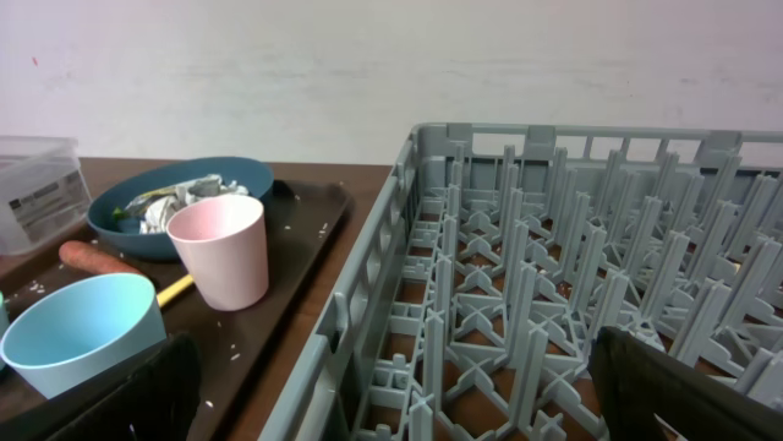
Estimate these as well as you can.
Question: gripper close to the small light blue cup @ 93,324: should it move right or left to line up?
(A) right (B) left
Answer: B

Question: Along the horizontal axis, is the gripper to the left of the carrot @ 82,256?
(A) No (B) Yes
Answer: A

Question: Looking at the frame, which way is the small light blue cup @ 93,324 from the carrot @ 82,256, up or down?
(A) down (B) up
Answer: A

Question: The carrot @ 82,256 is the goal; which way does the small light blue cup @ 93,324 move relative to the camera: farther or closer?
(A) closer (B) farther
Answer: B

